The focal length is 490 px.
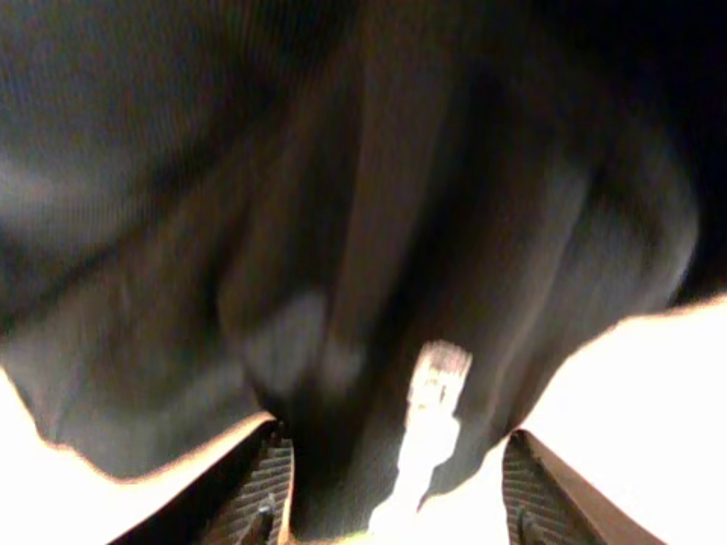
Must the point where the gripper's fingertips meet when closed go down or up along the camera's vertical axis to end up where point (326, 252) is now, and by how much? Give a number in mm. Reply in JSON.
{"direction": "up", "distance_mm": 38}

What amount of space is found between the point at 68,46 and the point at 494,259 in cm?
8.1

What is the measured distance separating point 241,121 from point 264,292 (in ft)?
0.114

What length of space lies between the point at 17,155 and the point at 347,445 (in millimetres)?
88

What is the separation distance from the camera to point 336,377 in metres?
0.108

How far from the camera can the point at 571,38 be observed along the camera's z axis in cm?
7.6

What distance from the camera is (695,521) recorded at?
15.4cm

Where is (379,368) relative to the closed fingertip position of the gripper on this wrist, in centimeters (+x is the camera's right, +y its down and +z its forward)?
(-0.3, -1.4, 0.9)

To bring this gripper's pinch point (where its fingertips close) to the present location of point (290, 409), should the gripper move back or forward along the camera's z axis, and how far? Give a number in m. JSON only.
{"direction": "forward", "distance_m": 0.019}

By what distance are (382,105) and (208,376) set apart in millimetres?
76

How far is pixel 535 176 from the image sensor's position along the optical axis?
3.35 inches

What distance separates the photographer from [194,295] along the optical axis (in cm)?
11.1

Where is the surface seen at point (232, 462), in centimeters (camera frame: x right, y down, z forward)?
(-2.0, 2.9, 7.6)

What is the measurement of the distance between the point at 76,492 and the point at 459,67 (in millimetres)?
205

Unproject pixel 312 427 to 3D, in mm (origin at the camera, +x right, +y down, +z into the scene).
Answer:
(-11, 35, 113)

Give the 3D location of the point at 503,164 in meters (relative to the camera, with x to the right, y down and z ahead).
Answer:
(0.025, -0.019, 0.085)

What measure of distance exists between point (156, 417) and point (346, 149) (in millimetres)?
85

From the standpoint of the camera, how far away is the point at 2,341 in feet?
0.399

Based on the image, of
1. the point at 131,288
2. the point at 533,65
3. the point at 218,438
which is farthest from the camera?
the point at 218,438

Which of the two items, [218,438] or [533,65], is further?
[218,438]

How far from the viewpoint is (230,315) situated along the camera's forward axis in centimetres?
11.0

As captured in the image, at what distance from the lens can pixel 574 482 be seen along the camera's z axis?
67 millimetres

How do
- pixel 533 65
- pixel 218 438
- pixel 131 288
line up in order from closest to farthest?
pixel 533 65 → pixel 131 288 → pixel 218 438

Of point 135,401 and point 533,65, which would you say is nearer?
point 533,65

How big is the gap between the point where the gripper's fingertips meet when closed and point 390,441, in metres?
0.014

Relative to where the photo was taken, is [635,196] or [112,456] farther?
[112,456]

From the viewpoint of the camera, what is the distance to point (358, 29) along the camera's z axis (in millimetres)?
78
